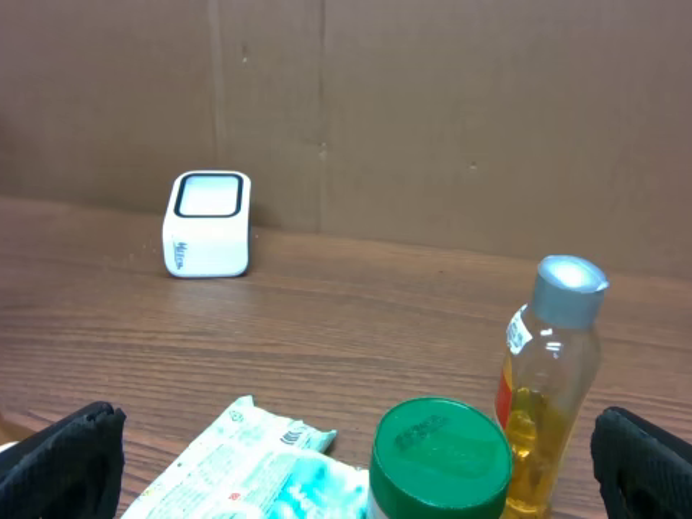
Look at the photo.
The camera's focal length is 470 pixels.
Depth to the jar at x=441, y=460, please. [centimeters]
around 20.7 cm
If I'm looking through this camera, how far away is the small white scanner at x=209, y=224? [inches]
around 19.8 in
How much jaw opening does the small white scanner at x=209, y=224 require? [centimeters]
around 9.1 cm
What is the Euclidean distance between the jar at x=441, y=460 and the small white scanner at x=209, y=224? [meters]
around 0.381 m
